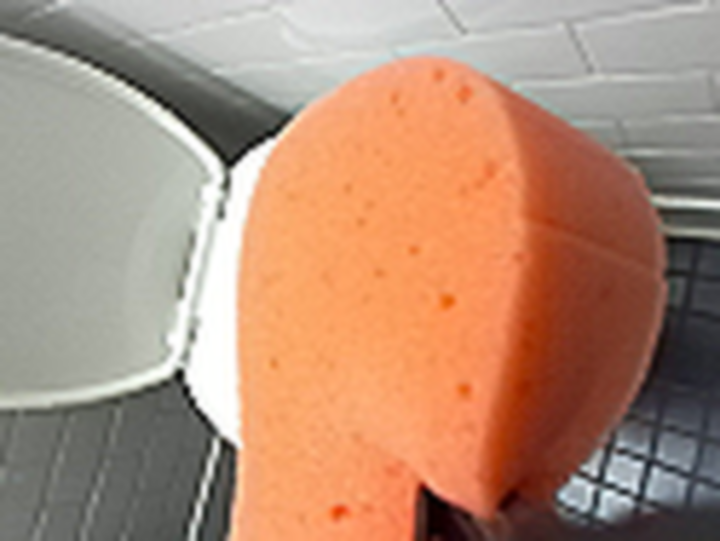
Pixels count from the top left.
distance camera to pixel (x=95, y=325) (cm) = 59.8
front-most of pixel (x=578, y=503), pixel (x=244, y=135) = pixel (x=578, y=503)
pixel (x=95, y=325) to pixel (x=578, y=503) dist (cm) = 68.5
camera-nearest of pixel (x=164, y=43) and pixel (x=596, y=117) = pixel (x=596, y=117)
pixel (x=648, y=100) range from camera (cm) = 51.7
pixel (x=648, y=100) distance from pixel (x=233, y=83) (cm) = 55.9
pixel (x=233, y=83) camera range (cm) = 76.3
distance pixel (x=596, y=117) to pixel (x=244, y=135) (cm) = 64.6
